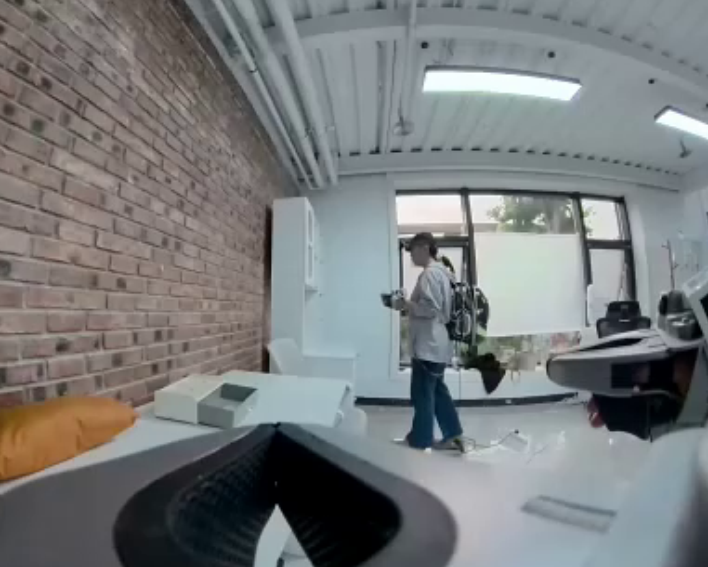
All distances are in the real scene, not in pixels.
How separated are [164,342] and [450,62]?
2.664 metres

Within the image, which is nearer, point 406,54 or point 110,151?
point 110,151

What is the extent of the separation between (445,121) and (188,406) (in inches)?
128.94

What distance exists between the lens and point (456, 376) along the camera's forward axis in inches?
125.96

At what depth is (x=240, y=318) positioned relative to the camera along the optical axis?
1.547m

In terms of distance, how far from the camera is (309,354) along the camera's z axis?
6.380 feet

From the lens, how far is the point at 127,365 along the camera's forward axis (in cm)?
65.2

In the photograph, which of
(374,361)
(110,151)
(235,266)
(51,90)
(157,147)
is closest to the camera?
(51,90)

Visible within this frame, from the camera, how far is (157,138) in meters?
0.780

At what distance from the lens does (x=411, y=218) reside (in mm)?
3623

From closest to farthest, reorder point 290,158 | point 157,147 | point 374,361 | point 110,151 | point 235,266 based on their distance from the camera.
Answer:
point 110,151
point 157,147
point 235,266
point 290,158
point 374,361

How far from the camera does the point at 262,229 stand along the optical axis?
77.17 inches

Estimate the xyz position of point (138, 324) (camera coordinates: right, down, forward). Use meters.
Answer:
(-0.676, 0.133, 0.711)

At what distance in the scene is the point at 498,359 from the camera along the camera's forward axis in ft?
11.472

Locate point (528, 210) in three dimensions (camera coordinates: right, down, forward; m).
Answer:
(2.453, -0.982, 3.761)

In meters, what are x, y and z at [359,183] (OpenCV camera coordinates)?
(0.098, -1.221, 3.375)

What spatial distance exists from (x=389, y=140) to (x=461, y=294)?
205.0 cm

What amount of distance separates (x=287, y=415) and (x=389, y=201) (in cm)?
297.3

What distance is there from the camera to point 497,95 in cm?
235.4

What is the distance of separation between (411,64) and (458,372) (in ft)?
10.086

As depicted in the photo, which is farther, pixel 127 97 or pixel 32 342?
pixel 127 97

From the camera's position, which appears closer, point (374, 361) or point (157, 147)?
point (157, 147)

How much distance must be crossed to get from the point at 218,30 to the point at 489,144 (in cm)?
315.4
